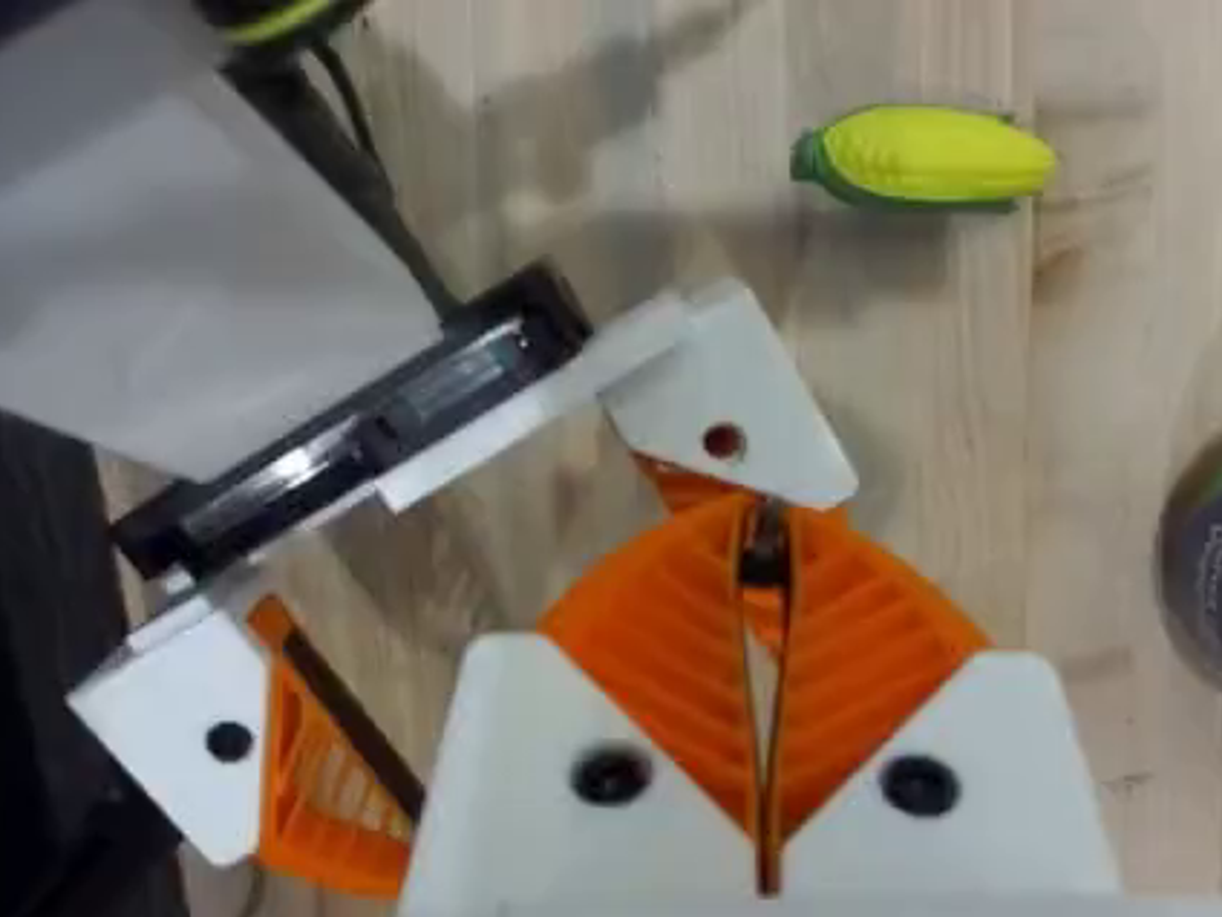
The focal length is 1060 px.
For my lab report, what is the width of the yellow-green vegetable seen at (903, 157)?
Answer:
Roughly 0.033 metres
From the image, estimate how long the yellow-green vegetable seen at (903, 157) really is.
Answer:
Roughly 0.091 metres
